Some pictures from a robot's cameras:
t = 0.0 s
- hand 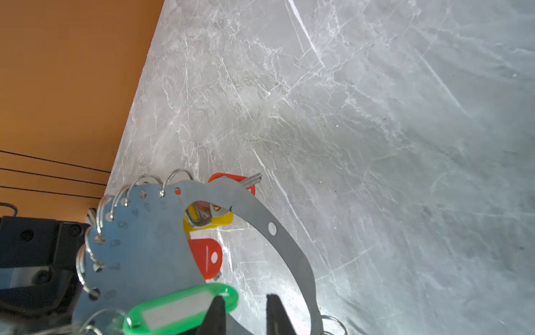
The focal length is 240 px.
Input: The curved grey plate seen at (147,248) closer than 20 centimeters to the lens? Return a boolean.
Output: true
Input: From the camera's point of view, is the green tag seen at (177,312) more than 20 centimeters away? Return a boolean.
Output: false
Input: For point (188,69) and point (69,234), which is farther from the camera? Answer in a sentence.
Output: Measured from the camera, the farther of point (188,69) and point (69,234) is point (188,69).
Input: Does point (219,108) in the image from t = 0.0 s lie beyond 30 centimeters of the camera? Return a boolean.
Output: true
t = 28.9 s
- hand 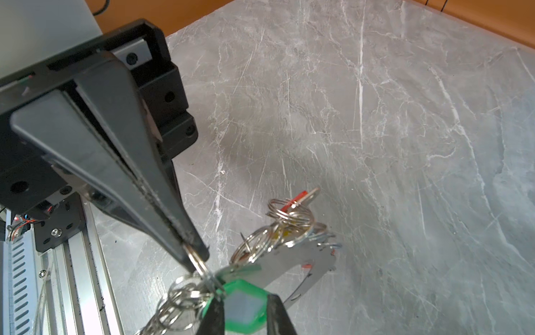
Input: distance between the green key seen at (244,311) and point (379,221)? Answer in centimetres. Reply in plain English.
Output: Straight-line distance, the green key seen at (244,311) to point (379,221): 25.0 centimeters.
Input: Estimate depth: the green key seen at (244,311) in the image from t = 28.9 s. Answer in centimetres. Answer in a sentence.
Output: The green key seen at (244,311) in the image from t = 28.9 s sits 10.7 centimeters from the camera.
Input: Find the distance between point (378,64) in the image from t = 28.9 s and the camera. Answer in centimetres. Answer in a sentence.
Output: From where the picture was taken, point (378,64) in the image from t = 28.9 s is about 44.9 centimeters away.
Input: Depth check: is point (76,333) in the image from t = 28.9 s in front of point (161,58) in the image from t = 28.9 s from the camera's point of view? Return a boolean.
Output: false
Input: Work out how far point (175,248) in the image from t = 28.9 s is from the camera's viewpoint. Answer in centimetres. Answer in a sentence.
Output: The distance between the lens and point (175,248) in the image from t = 28.9 s is 8.1 centimeters.
